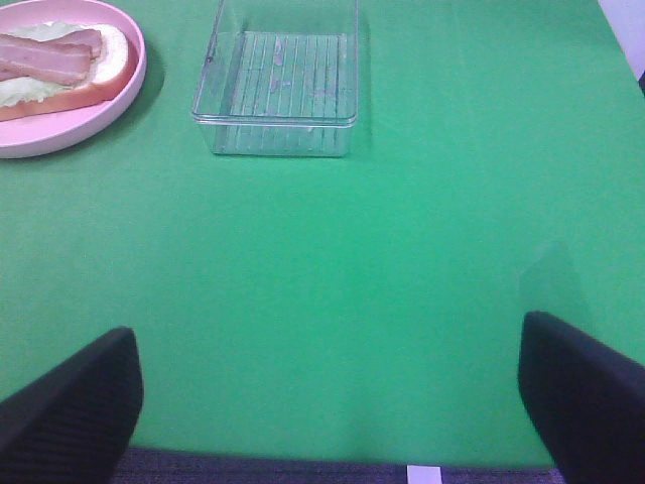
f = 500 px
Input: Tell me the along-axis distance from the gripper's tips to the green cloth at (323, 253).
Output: 24.4 centimeters.
